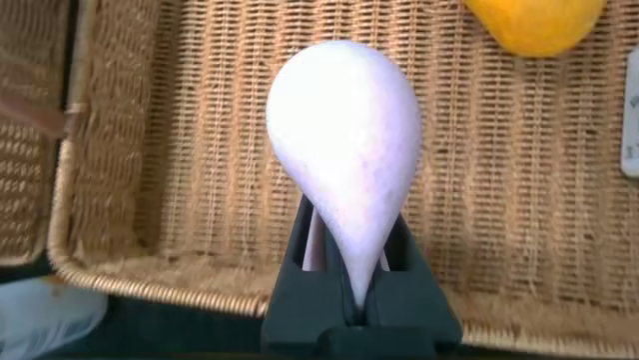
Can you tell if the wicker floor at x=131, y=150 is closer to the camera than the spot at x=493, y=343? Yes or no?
No
